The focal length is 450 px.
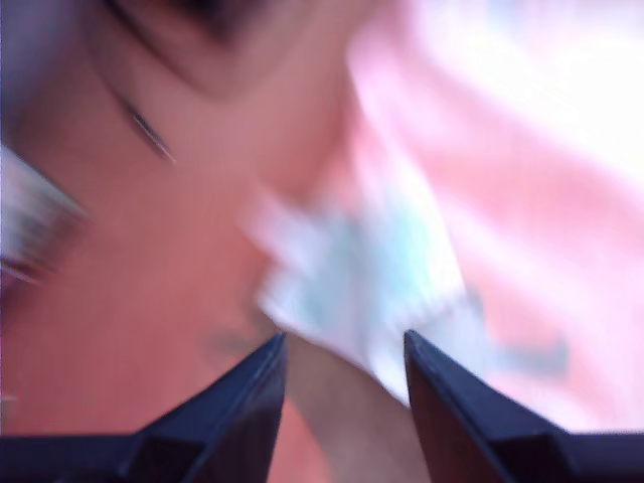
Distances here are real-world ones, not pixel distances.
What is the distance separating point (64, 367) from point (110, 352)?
0.037m

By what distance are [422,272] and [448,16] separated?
16.7 centimetres

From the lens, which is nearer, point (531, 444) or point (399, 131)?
point (531, 444)

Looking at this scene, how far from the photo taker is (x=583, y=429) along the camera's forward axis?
0.224 meters

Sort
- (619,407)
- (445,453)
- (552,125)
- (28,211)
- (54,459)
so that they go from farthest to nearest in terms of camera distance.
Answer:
(28,211)
(552,125)
(619,407)
(445,453)
(54,459)

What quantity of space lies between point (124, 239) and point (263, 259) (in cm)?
10.9

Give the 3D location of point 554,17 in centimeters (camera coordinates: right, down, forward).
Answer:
(13.6, -13.8, 27.5)

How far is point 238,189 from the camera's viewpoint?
309mm

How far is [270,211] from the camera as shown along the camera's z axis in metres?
0.299

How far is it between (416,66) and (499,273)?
14.2 centimetres

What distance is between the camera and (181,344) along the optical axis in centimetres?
29.4

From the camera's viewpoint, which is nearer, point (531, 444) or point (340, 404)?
point (531, 444)

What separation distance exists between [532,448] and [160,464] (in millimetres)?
50

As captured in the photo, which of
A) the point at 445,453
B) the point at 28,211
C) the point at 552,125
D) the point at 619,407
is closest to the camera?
the point at 445,453

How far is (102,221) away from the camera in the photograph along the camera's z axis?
1.094ft

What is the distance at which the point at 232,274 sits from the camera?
29.6 cm

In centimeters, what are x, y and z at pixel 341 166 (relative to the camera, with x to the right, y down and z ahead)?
(0.8, -5.2, 29.3)

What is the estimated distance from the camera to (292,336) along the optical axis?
0.276m

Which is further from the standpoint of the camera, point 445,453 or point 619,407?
point 619,407

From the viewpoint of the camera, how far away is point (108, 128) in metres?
0.352

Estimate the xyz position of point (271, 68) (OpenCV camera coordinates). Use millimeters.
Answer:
(-41, -126, 323)

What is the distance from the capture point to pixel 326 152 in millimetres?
298

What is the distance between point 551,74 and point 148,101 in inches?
10.99
